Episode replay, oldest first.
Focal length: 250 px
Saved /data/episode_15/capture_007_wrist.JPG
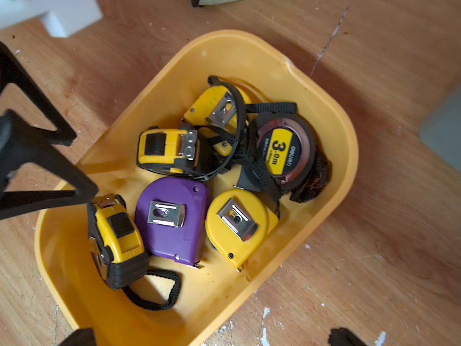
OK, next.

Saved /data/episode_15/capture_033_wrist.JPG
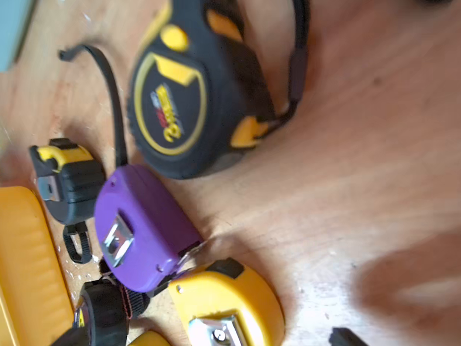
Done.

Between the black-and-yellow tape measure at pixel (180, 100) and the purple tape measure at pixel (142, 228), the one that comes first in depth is the black-and-yellow tape measure.
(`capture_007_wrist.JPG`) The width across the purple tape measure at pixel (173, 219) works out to seven centimetres.
